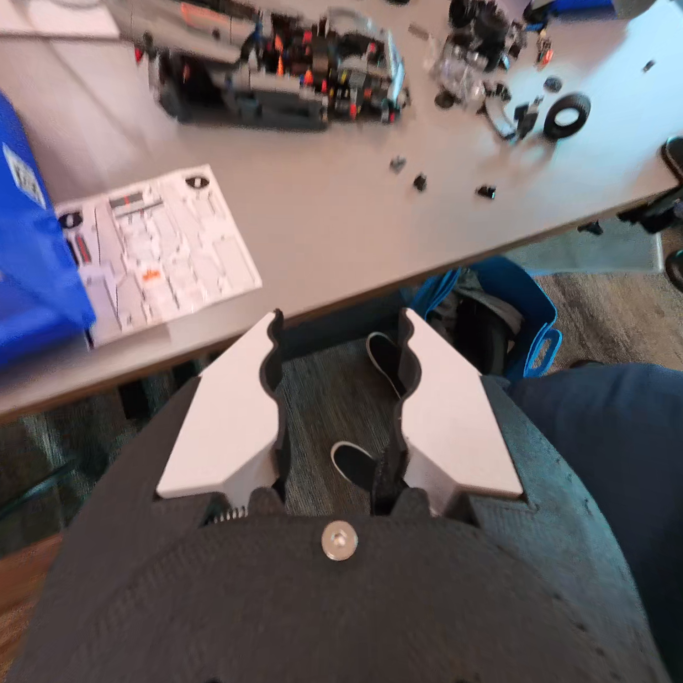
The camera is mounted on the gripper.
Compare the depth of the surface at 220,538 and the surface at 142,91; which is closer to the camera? the surface at 220,538
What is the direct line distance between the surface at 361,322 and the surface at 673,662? approximately 39.1 inches
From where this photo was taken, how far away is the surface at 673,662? approximately 6.8 inches
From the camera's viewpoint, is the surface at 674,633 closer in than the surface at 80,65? yes
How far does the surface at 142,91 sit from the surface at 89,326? approximately 10.7 inches
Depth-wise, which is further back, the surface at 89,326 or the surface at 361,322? the surface at 361,322
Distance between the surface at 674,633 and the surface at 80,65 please approximately 27.9 inches
